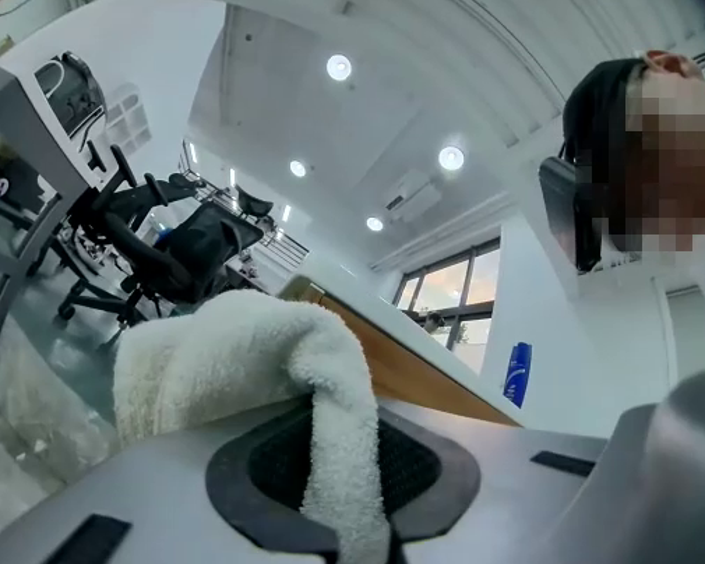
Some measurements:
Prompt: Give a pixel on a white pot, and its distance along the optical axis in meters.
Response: There isn't a white pot in this view.

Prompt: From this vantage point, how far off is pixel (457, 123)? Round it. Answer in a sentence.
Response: Its depth is about 3.4 m.

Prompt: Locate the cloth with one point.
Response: (236, 373)

